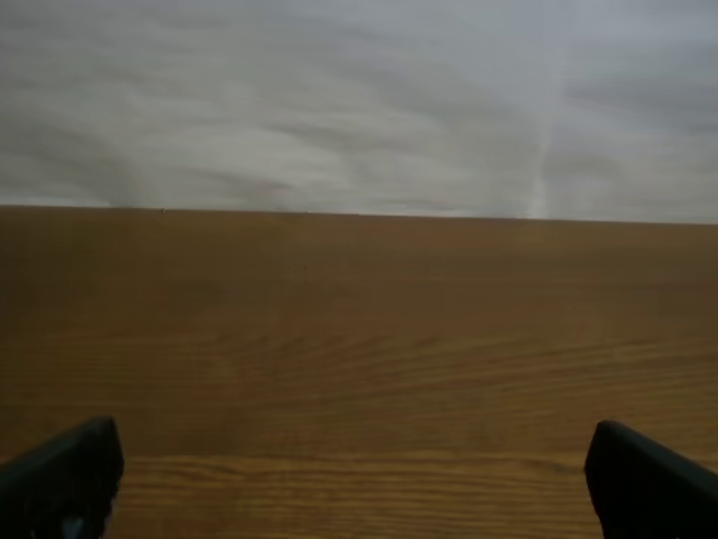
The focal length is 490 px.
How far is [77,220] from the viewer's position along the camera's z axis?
1.923ft

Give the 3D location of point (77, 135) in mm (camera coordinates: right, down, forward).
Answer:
(-343, -163, 580)

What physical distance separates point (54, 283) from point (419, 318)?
13.86 inches

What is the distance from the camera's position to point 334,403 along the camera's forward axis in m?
0.346

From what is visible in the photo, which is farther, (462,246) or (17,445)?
(462,246)

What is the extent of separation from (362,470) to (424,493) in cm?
3.9

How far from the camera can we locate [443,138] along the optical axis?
60.5cm

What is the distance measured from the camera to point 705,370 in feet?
1.311

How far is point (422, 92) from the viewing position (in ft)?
1.893

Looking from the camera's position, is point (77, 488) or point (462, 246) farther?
point (462, 246)

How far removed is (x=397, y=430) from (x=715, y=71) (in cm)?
58.3

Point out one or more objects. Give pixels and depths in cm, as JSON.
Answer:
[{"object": "pale wall", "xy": [359, 90], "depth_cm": 57.3}]

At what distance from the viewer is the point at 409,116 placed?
1.934 ft

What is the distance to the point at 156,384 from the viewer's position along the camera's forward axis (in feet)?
1.157

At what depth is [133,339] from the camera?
1.301 feet

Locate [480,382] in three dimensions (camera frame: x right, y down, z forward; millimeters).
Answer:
(93, 87, 373)

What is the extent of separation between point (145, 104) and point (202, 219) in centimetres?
15.0

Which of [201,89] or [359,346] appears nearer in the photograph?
[359,346]
